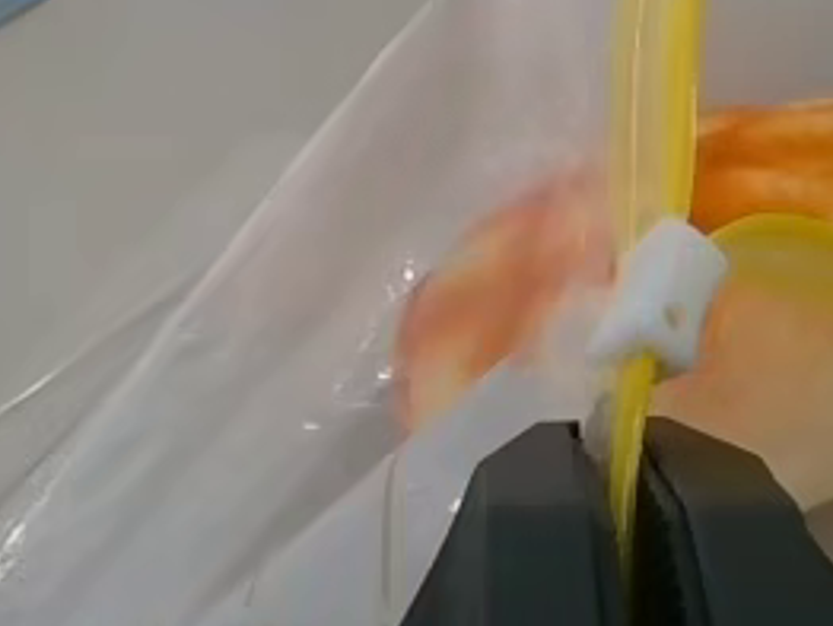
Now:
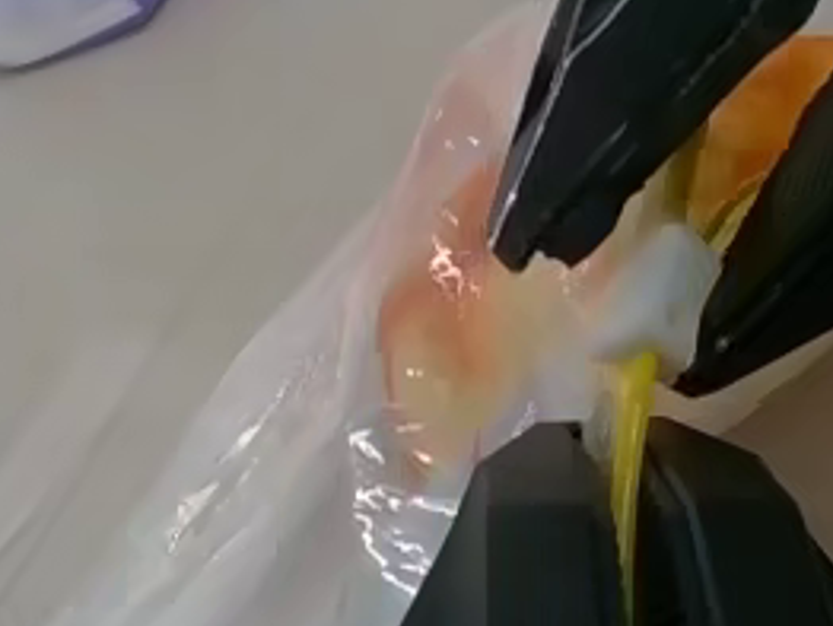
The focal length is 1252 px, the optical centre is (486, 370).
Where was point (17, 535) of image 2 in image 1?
[164, 306]
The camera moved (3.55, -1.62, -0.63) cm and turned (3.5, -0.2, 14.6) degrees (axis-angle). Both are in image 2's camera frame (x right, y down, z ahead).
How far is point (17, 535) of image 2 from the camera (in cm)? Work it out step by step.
In image 1: (164, 306)
Lens distortion: small
With the camera's turn undone = (164, 306) rotated by (-3.5, 0.2, -14.6) degrees = (172, 464)
Disparity in x = 172 - 17 = 155 px
Pixels from centre = 172 - 486 = -314 px
Depth = (focal length * move right - pixels from centre * move ahead) / disparity = (1252 * 3.55 - (-314) * (-0.63)) / 155 = (4444.6 - 197.82) / 155 = 4246.78 / 155 = 27.4 cm
